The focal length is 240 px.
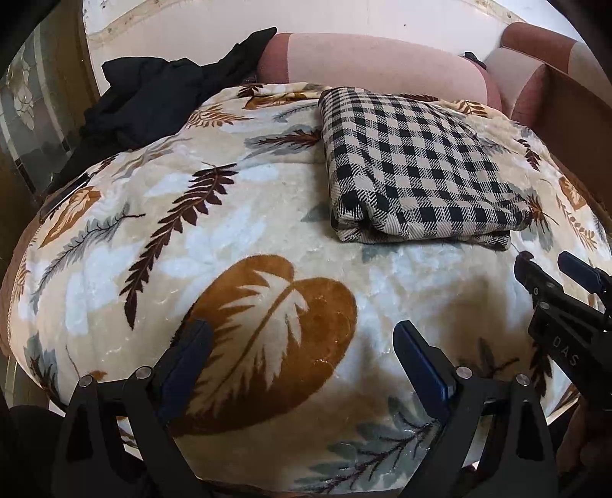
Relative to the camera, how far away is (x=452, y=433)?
4.0 cm

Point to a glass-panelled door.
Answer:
(27, 115)

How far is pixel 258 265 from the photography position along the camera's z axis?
18.3 cm

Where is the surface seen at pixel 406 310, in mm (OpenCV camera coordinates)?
(73, 38, 155)

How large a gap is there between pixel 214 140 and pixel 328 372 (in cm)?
38.1

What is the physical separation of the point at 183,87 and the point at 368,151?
0.479m

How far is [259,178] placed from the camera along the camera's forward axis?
10.30 inches

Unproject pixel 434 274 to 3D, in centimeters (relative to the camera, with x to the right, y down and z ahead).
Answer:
(10.7, 1.4, 17.3)

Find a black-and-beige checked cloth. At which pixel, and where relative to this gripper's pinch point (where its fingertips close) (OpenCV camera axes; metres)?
(413, 169), offset (0.109, -0.122, 0.074)

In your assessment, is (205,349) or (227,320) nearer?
(205,349)

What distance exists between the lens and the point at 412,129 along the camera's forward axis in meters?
0.223

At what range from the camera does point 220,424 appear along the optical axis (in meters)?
0.114

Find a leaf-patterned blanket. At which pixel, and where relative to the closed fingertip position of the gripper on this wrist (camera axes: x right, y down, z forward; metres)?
[237, 238], offset (-0.058, -0.052, 0.073)

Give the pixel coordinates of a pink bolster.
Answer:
(375,58)

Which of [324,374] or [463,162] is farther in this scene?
[463,162]

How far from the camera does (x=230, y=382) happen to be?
0.129m

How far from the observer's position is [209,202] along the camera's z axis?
239 mm

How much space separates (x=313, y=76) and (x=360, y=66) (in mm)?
138

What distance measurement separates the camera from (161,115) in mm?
372

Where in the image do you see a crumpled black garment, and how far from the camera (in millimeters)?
(153, 100), 353 millimeters

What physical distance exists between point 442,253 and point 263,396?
183 millimetres

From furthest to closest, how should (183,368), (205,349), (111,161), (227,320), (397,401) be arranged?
1. (111,161)
2. (227,320)
3. (397,401)
4. (205,349)
5. (183,368)
